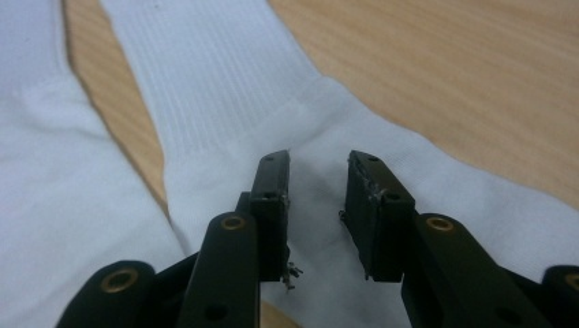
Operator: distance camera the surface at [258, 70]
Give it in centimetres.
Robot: 13.4
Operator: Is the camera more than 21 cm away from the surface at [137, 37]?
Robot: no
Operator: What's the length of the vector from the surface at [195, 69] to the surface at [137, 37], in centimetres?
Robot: 3.6
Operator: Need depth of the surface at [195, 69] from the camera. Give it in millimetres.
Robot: 136
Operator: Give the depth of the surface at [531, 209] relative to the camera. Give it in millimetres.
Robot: 112
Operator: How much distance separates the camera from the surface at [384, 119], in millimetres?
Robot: 125
